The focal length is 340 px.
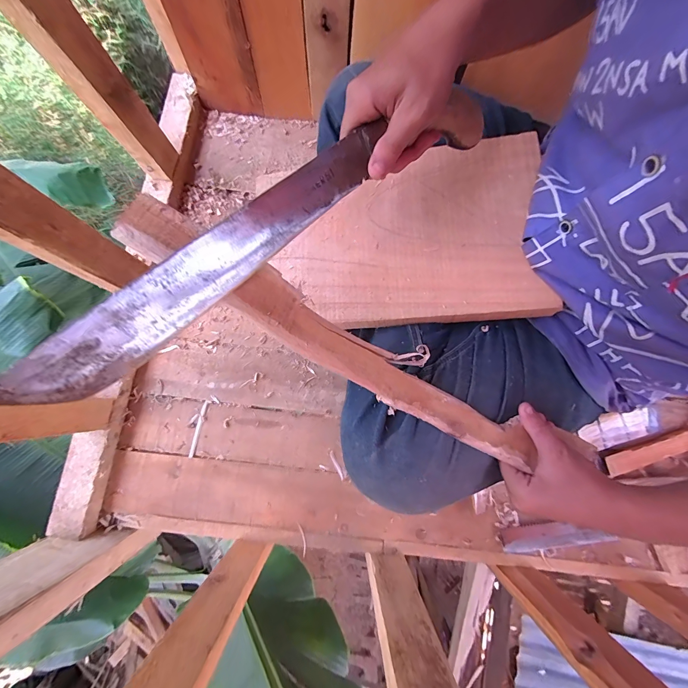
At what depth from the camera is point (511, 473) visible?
0.329m

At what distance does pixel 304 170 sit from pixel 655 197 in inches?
9.19

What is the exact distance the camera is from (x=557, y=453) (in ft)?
1.024

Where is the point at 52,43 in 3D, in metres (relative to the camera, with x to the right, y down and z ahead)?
(-0.292, -0.301, 0.340)

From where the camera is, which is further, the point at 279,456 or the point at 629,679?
the point at 279,456

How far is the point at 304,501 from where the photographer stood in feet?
1.684

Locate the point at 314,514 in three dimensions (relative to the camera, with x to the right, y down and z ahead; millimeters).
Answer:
(-45, 259, 512)

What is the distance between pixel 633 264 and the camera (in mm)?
243

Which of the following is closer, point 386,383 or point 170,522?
point 386,383

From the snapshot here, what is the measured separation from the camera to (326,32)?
1.539 ft

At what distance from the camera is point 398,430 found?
1.026ft

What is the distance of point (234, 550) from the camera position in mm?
467

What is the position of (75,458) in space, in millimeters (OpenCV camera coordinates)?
(-379, 161, 477)

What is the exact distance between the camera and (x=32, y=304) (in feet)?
2.852

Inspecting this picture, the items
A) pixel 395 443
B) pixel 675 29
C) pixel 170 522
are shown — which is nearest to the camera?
pixel 675 29

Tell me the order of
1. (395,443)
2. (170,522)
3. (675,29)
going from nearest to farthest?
(675,29) < (395,443) < (170,522)

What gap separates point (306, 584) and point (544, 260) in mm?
1127

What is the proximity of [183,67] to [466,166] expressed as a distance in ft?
1.744

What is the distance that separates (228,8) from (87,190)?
1210mm

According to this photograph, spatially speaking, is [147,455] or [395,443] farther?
[147,455]

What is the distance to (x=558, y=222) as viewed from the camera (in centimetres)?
31.1

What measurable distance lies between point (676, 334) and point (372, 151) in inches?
11.32
